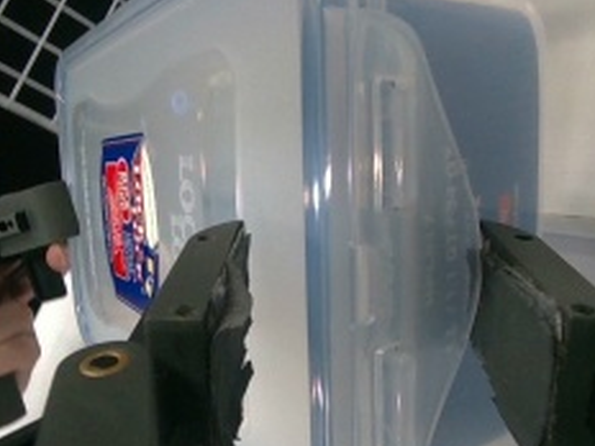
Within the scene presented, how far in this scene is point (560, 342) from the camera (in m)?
0.068

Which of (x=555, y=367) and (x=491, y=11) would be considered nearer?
(x=555, y=367)

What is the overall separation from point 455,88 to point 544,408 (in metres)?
0.053

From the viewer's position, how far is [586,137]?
6.30 inches

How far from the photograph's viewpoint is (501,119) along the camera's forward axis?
0.341 feet

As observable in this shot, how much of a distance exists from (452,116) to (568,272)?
0.033 metres

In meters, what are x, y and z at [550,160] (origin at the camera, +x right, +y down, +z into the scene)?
(0.076, -0.019, 0.167)

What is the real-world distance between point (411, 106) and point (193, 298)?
0.041 m

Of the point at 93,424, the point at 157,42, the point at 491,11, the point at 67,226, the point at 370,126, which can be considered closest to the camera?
the point at 93,424

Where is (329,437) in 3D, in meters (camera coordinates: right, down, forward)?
(0.005, 0.032, 0.083)

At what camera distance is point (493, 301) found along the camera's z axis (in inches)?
3.44

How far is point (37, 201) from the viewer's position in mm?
220

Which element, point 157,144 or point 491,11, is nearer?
point 491,11

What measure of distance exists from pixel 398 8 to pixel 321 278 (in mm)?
43

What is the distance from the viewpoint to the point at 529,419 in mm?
75

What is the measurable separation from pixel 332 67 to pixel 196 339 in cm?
3.9

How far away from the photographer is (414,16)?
88 millimetres

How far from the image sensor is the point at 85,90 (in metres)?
0.228

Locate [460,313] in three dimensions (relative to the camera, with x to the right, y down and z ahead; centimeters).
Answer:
(2.8, 1.5, 9.3)

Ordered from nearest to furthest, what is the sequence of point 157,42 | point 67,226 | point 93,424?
1. point 93,424
2. point 157,42
3. point 67,226

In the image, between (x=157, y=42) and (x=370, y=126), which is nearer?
(x=370, y=126)

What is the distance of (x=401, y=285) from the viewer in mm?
83
